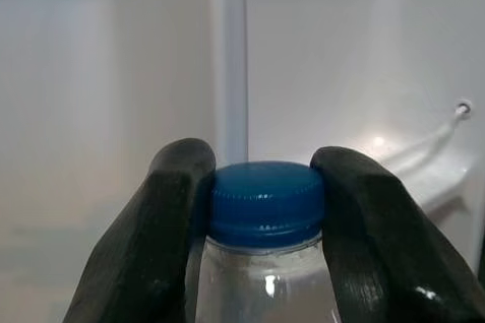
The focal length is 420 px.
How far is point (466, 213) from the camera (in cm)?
24.4
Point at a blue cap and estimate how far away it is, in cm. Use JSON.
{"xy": [264, 200], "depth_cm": 8.5}
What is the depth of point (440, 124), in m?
0.252
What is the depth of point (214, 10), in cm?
11.5
